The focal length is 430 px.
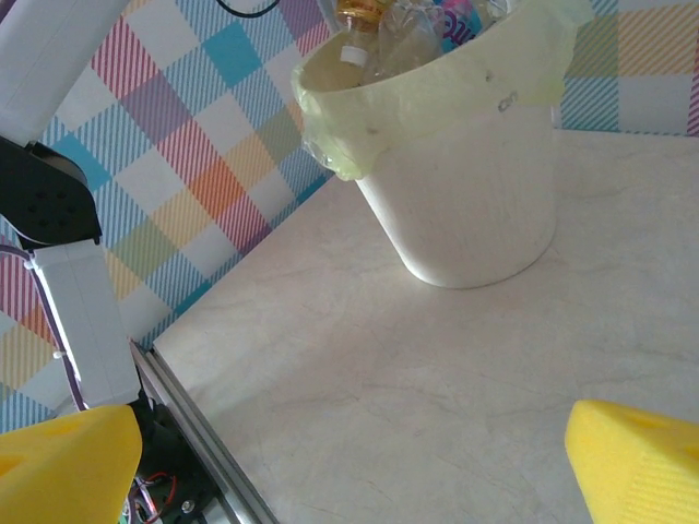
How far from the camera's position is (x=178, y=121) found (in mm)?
749

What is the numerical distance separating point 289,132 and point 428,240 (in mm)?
508

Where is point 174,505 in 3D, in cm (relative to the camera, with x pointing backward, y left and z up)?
(-49.8, 19.9, -28.4)

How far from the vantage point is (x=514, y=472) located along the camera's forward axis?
15.26 inches

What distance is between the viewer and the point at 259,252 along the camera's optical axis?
0.834 metres

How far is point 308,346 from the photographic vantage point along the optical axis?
60.6 cm

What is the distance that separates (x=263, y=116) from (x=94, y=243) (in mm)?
533

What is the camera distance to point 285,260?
77.6 cm

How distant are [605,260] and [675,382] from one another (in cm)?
16.1

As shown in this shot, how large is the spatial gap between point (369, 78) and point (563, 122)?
1.299 feet

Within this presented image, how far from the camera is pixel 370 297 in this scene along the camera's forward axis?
0.621 meters

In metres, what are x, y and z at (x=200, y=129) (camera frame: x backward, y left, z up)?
(-0.777, 0.262, 0.244)

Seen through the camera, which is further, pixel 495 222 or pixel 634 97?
pixel 634 97

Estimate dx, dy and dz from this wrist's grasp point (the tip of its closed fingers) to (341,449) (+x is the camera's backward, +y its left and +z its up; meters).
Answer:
(-0.382, 0.005, -0.171)

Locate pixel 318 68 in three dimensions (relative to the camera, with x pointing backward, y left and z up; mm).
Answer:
(-512, 31, 234)

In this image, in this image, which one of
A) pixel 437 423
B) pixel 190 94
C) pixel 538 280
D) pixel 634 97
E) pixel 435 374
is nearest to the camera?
pixel 437 423

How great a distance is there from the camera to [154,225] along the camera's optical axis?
2.534 ft

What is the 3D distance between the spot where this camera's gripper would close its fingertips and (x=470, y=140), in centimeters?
35.6

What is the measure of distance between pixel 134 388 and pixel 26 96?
0.302m

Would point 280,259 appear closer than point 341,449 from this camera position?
No

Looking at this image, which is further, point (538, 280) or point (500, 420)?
point (538, 280)

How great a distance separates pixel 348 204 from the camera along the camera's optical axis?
0.819m

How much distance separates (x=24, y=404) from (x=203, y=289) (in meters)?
0.349

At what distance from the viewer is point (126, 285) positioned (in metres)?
0.771

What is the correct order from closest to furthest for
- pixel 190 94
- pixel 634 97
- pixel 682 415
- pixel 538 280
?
pixel 682 415 → pixel 538 280 → pixel 634 97 → pixel 190 94

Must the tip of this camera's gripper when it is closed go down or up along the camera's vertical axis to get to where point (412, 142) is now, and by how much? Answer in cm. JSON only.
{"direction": "up", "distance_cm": 14.8}

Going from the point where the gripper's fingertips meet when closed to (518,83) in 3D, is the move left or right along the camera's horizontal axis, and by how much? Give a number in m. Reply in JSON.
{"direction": "right", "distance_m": 0.150}
